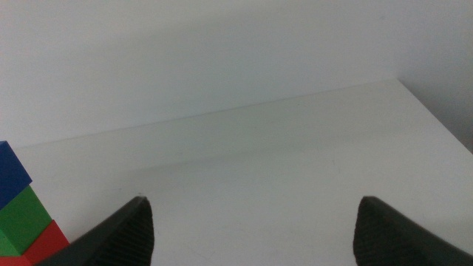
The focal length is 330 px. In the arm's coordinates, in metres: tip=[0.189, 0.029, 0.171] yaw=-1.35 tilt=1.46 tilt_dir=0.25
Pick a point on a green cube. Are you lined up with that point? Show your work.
Green cube: pixel (25, 218)
Where the gripper would land, going straight down: below the picture
Offset right in the picture ≈ -0.242 m
Offset up in the picture ≈ 0.166 m
Picture right, in the arm's axes = (cos(yaw), sin(yaw)) = (cos(-1.35), sin(-1.35)) = (0.219, -0.976)
Picture up, in the arm's axes = (-sin(yaw), cos(yaw)) = (0.976, 0.219)
Move = offset right × picture right + offset up × picture up = -0.242 × (0.219, -0.976) + 0.166 × (0.976, 0.219) = (0.109, 0.273) m
New position = tip + move = (0.189, 0.029) + (0.109, 0.273) = (0.298, 0.302) m
Length of the move = √(0.109² + 0.273²) = 0.294 m
Lined up (within 0.02 m)? 0.294 ≥ 0.02, so no
